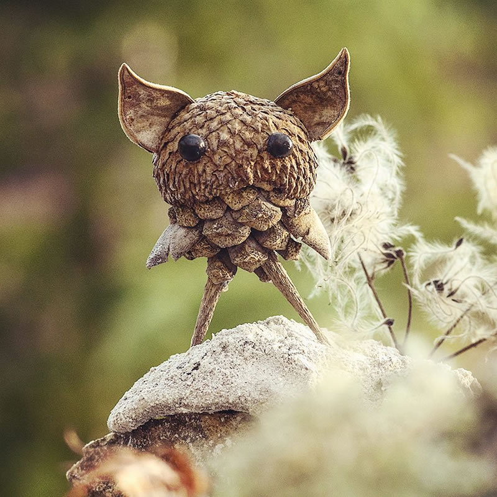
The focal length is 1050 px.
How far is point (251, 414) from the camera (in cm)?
20.2
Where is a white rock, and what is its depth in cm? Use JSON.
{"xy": [256, 373], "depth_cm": 20.6}
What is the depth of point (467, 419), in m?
0.17
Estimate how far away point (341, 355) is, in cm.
21.5
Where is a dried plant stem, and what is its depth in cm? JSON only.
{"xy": [378, 300], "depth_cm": 24.6}
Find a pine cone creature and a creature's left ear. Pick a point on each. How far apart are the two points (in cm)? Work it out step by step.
Pine cone creature: at (238, 175), depth ≈ 20.8 cm
Creature's left ear: at (320, 97), depth ≈ 22.1 cm
Difference in the image plane ≈ 2.4 cm
Depth difference = 22.1 - 20.8 = 1.3 cm
Straight-line distance = sqrt(difference in the image plane^2 + depth difference^2) = sqrt(2.4^2 + 1.3^2) = 2.7 cm
